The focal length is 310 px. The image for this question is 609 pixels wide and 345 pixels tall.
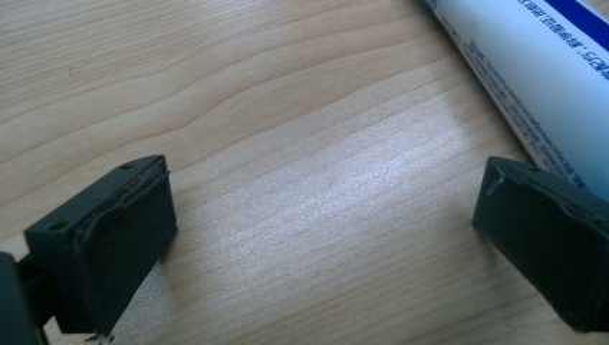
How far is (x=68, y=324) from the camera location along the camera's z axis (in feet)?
0.19

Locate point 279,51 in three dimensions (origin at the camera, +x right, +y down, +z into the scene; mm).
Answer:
(-10, -49, 125)

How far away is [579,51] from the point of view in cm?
8.9

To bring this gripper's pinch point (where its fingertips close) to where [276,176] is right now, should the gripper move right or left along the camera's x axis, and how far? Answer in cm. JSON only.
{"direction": "left", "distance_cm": 1.9}

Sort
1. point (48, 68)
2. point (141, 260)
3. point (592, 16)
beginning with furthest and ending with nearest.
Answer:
point (48, 68), point (592, 16), point (141, 260)

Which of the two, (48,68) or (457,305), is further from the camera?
(48,68)

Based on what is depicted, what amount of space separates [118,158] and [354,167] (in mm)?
81

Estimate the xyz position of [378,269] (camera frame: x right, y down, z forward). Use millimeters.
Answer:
(22, 29, 95)

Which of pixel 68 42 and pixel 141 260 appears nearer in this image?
pixel 141 260

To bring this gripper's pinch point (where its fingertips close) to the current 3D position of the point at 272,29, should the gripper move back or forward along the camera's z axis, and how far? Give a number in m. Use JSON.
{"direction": "forward", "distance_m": 0.018}

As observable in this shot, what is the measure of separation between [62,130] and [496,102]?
0.16 meters

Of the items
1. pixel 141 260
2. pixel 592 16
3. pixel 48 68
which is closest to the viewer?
pixel 141 260

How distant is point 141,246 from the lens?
0.07 m

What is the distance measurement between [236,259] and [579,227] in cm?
8.3

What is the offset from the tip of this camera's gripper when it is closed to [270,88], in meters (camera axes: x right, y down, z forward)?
(-0.023, -0.034, 0.007)

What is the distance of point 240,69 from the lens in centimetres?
12.2

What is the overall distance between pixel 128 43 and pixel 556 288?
15.7cm

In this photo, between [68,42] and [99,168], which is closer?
[99,168]

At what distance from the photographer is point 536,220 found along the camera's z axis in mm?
66

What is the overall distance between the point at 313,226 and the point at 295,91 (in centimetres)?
5.2

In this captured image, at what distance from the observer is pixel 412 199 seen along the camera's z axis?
0.10 m

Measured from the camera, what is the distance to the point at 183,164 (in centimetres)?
10.6

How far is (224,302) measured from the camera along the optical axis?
0.296 feet

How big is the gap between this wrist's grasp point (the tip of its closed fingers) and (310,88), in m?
0.04

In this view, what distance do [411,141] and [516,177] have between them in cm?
4.4

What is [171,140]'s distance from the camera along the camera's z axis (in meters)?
0.11

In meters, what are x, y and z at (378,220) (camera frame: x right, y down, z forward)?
(0.024, 0.015, 0.100)
